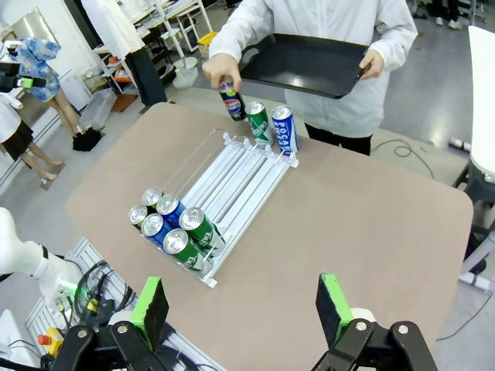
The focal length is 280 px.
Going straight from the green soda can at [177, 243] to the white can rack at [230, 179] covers 28.4 centimeters.
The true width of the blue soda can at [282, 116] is 4.9 centimeters.
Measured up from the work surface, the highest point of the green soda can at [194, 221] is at 14.5 centimeters.
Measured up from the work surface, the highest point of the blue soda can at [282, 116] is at 12.7 centimeters.
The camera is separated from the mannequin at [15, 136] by 201.9 centimeters.
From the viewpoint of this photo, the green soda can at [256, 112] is 68.1 centimeters away.
